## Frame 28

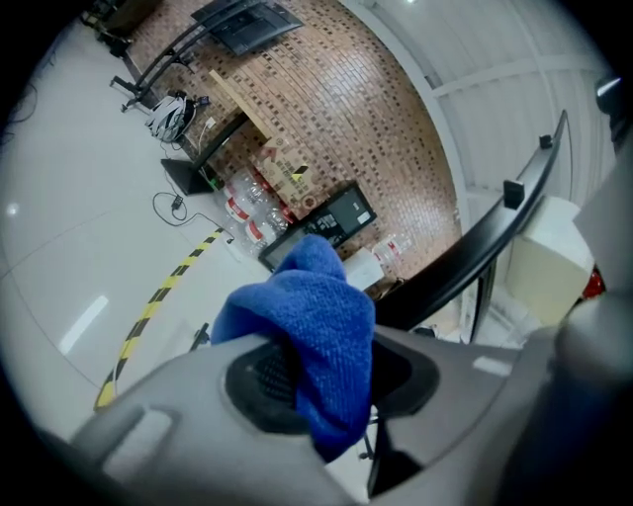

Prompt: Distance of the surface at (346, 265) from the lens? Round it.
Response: 166 centimeters.

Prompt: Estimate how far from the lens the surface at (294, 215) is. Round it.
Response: 114 centimeters.

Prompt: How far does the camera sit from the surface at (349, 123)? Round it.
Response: 119 centimeters.

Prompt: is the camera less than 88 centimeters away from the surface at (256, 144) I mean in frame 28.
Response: No.

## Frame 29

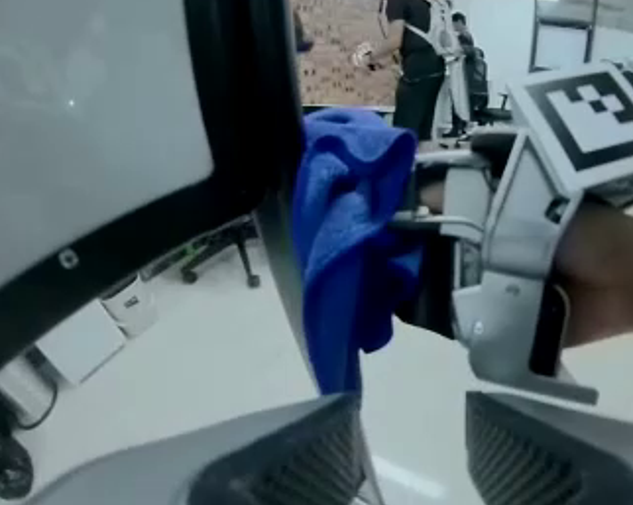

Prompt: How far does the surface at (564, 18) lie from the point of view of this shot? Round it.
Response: 261 centimeters.

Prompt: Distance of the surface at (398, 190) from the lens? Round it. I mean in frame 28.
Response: 158 centimeters.

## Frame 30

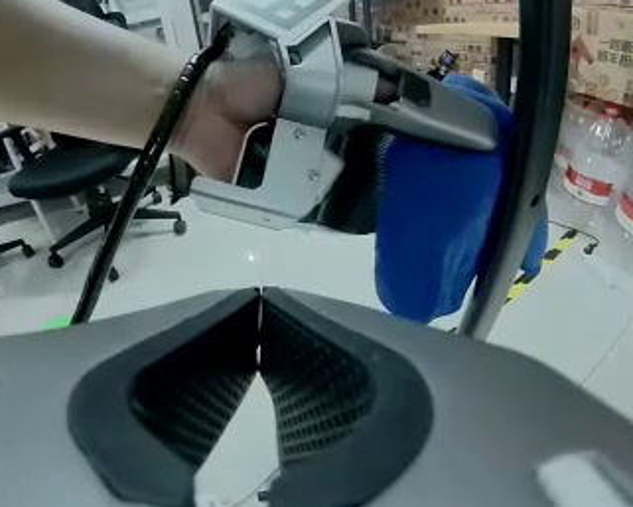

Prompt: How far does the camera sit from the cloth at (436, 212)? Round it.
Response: 17 centimeters.

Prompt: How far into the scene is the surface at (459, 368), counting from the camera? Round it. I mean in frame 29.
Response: 85 centimeters.

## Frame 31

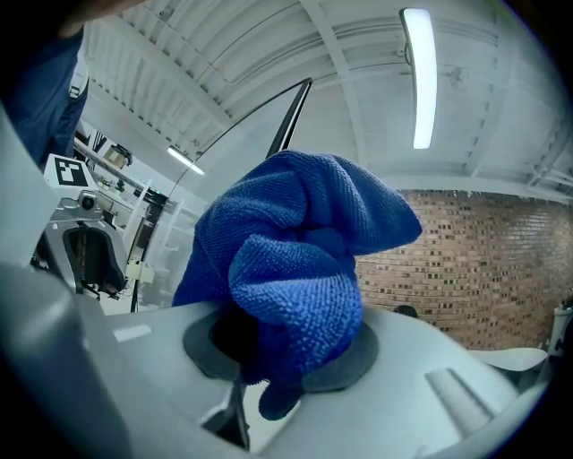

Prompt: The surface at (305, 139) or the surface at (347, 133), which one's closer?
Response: The surface at (347, 133).

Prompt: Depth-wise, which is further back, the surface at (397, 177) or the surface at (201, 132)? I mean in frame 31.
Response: The surface at (201, 132).

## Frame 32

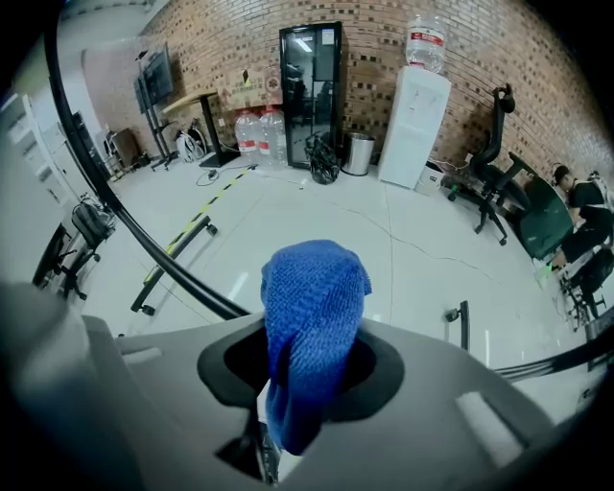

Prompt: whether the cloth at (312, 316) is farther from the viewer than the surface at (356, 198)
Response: No.

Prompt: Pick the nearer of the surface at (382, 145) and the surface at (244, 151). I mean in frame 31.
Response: The surface at (382, 145).

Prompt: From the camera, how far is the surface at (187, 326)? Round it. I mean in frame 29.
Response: 120 centimeters.

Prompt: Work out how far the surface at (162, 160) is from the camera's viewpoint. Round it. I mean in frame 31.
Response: 223 centimeters.

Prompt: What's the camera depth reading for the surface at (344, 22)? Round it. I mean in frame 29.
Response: 203 centimeters.

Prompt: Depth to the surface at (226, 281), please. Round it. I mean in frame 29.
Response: 139 centimeters.

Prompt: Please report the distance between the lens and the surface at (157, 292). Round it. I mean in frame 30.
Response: 107 centimeters.

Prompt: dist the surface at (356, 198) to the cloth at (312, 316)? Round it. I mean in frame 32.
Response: 91 centimeters.

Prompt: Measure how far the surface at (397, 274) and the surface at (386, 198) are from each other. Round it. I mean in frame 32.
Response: 56 centimeters.

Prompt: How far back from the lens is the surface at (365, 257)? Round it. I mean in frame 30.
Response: 114 centimeters.

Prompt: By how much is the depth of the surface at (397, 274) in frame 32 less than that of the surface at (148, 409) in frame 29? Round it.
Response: 38 centimeters.

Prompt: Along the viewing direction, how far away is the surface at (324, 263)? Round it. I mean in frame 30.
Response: 114 centimeters.

